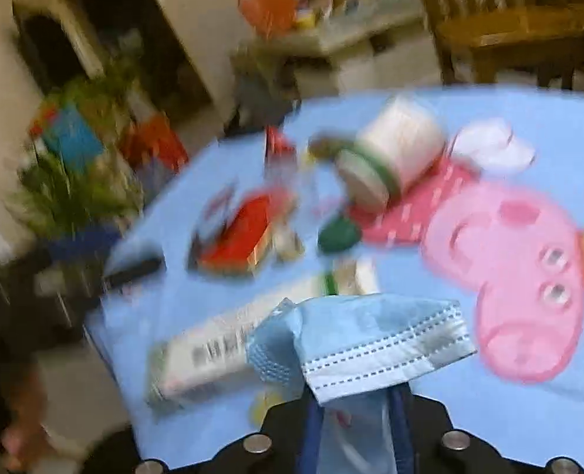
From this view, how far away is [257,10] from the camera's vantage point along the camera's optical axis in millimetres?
1768

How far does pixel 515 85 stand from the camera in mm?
1260

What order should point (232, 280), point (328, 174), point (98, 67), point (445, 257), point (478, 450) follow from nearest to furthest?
point (478, 450)
point (445, 257)
point (232, 280)
point (328, 174)
point (98, 67)

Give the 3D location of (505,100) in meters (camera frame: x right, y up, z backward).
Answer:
(0.216, 0.154, -0.315)

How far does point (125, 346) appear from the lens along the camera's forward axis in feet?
1.020

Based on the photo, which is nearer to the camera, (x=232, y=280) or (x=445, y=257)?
(x=445, y=257)

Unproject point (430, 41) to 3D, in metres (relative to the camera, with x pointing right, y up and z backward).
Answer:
(0.562, 0.887, -1.343)

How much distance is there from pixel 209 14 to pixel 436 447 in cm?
360.0

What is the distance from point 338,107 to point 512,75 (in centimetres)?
138.9

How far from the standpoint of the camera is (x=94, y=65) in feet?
8.851

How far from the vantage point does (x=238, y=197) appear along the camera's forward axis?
41.1 centimetres

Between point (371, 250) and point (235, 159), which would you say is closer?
point (371, 250)

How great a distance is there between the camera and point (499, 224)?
0.692 feet

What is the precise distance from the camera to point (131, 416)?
0.239 metres

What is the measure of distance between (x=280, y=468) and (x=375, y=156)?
23.3 cm

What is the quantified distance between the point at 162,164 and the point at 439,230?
1685mm

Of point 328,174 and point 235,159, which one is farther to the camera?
point 235,159

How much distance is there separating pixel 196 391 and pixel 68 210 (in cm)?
75.2

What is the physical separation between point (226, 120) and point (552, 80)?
2196 millimetres

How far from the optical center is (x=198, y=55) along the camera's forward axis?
3.001 meters

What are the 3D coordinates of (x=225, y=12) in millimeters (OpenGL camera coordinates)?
(-701, 2107, -2874)

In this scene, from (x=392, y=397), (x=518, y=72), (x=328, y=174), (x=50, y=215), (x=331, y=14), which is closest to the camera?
(x=392, y=397)

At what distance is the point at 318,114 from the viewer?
497 mm
